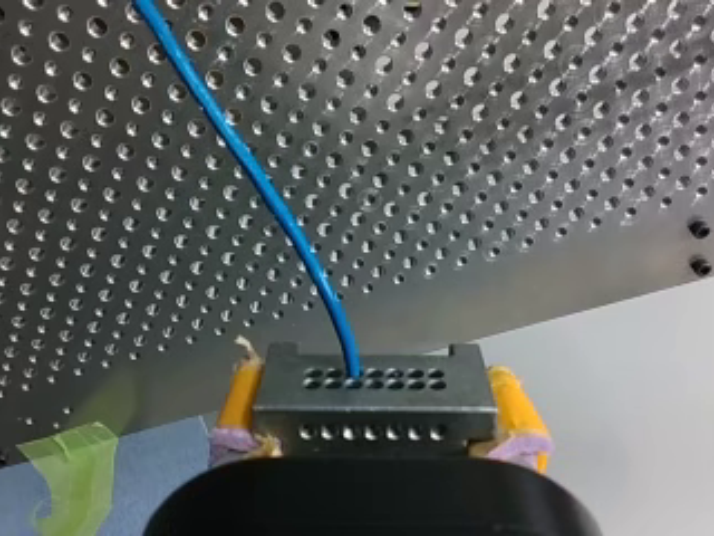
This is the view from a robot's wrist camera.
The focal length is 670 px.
> What's the length of the vector from the surface at <585, 193> to the surface at <74, 461>? Give it in inches.
Roughly 15.9 inches
> If you measured straight from the surface at <436, 43> to the surface at <438, 293> with a ruler, what would you get? Give it in inches.
Roughly 6.2 inches
> Measure the surface at <177, 204> to the surface at <670, 175>, straight line. Give it in inches.
Roughly 10.8 inches
> How much farther from the camera is the surface at <438, 293> than the surface at <436, 43>? Give it in inches.
Roughly 3.7 inches
> distance from camera to the surface at <677, 246>? Give it in inches.
Roughly 16.1 inches
> I'd like to know which is nearer the camera: the surface at <74, 461> or the surface at <670, 175>.
The surface at <670, 175>
> Let me know the depth of the surface at <585, 193>. Give it in inches.
Roughly 15.0 inches
> depth of the surface at <177, 204>
Give it in inches.
Roughly 14.7 inches
